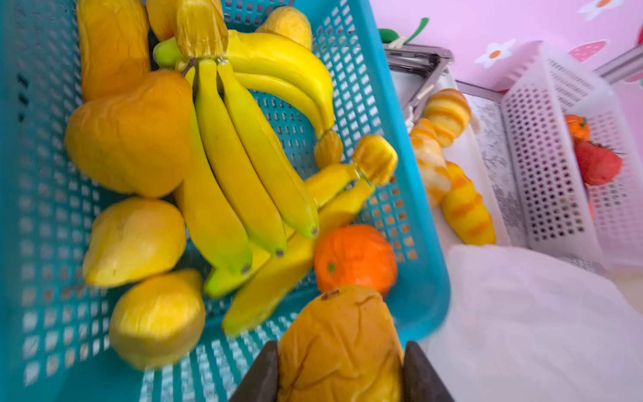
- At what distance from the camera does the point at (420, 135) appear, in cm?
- 36.0 centimeters
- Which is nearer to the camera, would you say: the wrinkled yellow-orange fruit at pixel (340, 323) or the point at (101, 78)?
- the wrinkled yellow-orange fruit at pixel (340, 323)
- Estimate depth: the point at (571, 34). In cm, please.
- 43.8 centimeters
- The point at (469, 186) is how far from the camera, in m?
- 0.371 meters
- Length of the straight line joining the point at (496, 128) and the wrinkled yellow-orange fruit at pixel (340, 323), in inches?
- 21.3 inches
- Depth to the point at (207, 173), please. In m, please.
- 0.235 meters
